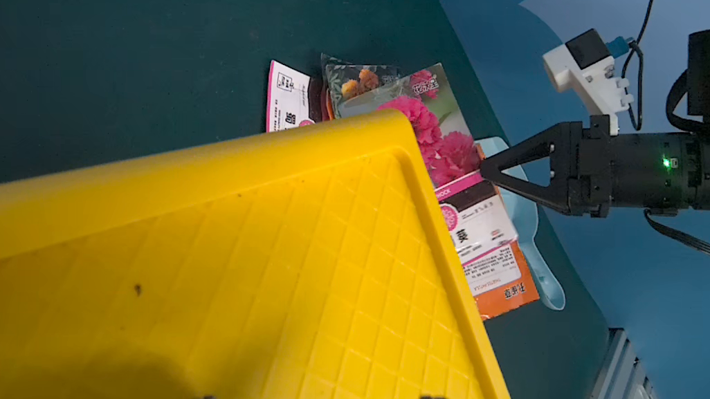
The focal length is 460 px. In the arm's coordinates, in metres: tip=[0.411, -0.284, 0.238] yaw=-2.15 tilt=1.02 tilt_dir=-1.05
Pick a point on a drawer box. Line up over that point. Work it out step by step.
Drawer box: at (95, 305)
Where the gripper would land: (274, 389)
Offset right in the image ≈ -0.041 m
Offset up in the image ≈ 0.016 m
Image right, in the arm's axes = (cos(yaw), sin(yaw)) = (cos(-2.15), sin(-2.15)) = (-0.547, -0.837)
Image up, in the arm's axes = (-sin(yaw), cos(yaw)) = (0.837, -0.547)
Move = offset right * image right + offset up * image up = -0.041 * (-0.547, -0.837) + 0.016 * (0.837, -0.547) = (0.036, 0.026) m
New position = tip + move = (0.411, -0.284) + (0.036, 0.026) = (0.447, -0.258) m
Distance to move = sqrt(0.036^2 + 0.026^2) = 0.044 m
Lined up before moving (within 0.02 m)? 0.044 >= 0.02, so no
